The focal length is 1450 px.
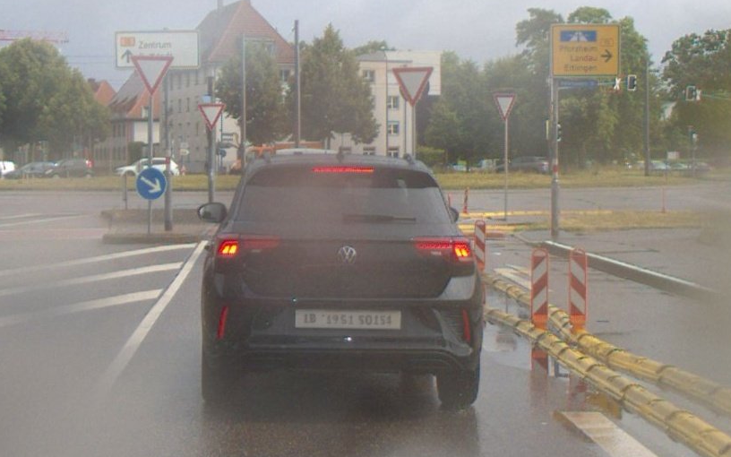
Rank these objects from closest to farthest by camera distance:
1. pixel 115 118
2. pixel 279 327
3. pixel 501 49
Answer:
pixel 279 327 → pixel 501 49 → pixel 115 118

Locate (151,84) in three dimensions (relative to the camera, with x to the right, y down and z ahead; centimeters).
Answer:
(-402, -257, 2701)

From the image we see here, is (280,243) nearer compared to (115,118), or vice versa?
(280,243)

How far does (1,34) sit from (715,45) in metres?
15.2

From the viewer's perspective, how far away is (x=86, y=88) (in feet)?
88.1

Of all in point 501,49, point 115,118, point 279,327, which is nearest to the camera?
point 279,327

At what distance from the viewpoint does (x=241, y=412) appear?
8.63 m

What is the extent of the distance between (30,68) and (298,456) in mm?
23403

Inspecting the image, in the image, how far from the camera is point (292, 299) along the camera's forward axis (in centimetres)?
859

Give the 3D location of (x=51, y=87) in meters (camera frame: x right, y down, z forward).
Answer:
(-5.84, -2.50, 26.61)

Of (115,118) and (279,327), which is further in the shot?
(115,118)

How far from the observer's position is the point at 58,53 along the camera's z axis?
26379 mm

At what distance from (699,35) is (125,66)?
40.6 ft

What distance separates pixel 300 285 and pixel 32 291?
9.52 metres

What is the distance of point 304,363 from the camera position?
27.8ft

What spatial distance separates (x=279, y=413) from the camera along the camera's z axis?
8493 millimetres

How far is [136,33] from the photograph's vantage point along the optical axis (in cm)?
3093

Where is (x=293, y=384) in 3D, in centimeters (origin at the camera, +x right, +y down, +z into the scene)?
(-43, 87, 855)

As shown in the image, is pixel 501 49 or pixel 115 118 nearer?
pixel 501 49

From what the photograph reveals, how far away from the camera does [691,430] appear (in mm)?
7245

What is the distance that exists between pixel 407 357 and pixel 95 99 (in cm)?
2320

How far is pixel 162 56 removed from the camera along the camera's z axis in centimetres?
3098

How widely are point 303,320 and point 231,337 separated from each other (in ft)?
1.47
